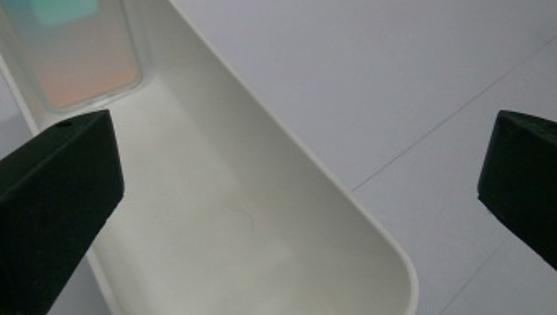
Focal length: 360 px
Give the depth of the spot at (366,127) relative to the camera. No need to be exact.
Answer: Approximately 30 cm
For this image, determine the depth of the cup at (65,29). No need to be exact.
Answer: Approximately 25 cm
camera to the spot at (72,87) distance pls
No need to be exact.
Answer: Approximately 28 cm
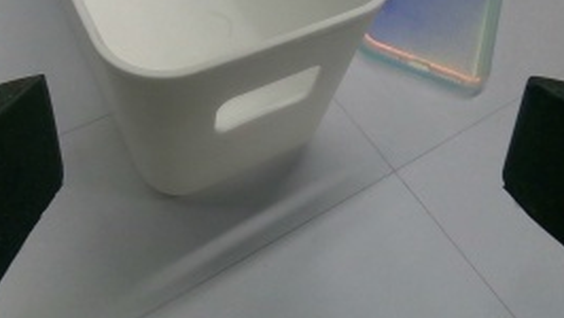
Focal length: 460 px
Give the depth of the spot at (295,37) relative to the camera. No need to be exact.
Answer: Approximately 13 cm
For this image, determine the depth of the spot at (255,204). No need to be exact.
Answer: Approximately 21 cm
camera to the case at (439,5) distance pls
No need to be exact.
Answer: Approximately 29 cm
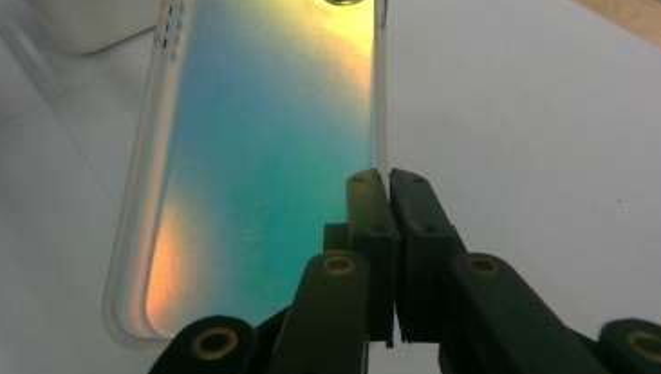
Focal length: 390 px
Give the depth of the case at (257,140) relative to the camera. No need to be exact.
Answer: Approximately 10 cm
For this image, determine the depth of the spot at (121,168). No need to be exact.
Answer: Approximately 25 cm
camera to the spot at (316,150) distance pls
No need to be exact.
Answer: Approximately 10 cm
